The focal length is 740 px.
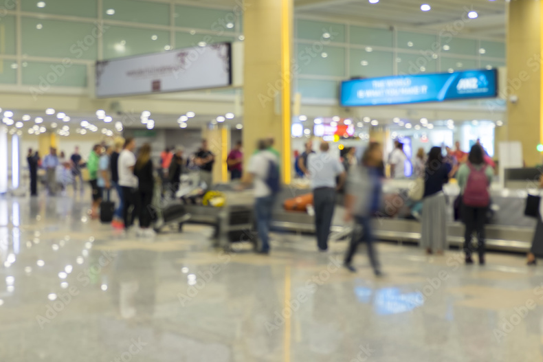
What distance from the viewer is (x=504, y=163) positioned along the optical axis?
61.4ft

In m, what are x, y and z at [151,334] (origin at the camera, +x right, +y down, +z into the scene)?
(-0.94, 1.20, 5.77)

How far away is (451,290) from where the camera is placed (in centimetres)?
780

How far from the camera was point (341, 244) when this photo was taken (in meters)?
12.1

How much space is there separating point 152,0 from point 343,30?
826cm

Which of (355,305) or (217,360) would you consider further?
(355,305)

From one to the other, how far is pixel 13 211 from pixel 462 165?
1230 centimetres

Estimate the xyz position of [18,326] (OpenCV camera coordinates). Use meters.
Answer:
(-2.08, 1.20, 6.01)

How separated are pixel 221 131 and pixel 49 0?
12.3 m

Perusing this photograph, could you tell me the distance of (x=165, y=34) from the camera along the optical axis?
2512 cm

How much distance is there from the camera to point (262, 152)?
34.8ft

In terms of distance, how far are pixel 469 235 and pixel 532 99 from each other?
14.1 meters

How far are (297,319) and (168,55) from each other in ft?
50.0

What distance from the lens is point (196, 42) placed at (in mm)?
25716

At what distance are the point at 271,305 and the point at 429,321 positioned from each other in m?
1.52

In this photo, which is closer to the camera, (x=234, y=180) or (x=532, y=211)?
(x=532, y=211)

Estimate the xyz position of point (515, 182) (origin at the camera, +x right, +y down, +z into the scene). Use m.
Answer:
(5.86, 0.03, 17.91)

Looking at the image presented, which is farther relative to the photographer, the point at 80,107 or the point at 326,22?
the point at 326,22

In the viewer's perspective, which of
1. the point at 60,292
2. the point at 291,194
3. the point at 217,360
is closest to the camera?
the point at 217,360

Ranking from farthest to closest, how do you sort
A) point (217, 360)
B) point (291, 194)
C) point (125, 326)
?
point (291, 194) > point (125, 326) > point (217, 360)

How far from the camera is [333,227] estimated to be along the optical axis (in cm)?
1323

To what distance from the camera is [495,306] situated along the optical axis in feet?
23.0

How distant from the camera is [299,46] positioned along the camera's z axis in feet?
92.8
